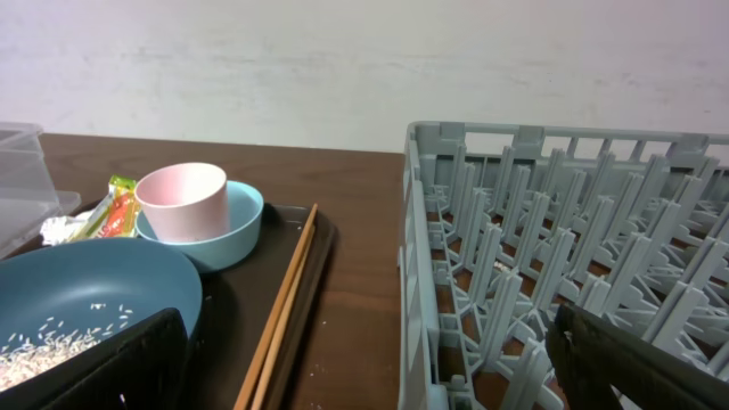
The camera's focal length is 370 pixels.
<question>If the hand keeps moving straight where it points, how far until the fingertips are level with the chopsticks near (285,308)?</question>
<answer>172 mm.</answer>
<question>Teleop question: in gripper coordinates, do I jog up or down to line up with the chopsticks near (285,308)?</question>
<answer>Down.</answer>
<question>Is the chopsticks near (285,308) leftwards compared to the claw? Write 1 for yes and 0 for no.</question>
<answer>1</answer>
